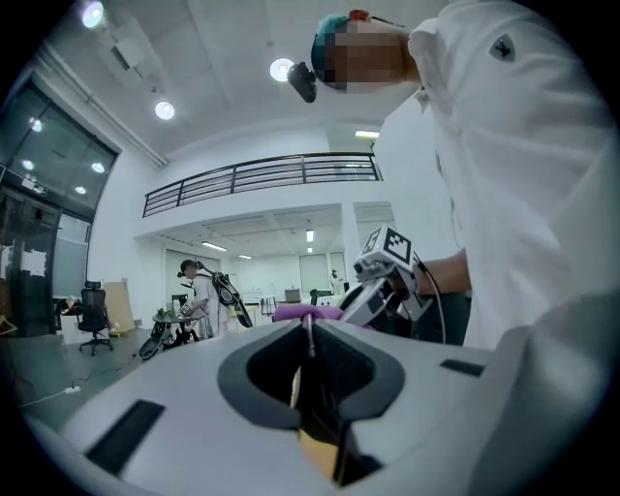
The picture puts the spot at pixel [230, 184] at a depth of 8.7 ft.
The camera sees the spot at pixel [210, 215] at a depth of 7.7 ft.
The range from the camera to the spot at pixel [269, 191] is 8.0 ft.
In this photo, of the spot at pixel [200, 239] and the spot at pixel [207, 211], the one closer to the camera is the spot at pixel [207, 211].
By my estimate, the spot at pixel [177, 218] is 7.6 ft from the camera.
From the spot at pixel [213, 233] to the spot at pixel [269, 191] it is 6.5 ft.
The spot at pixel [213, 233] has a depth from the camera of 10.8 ft.
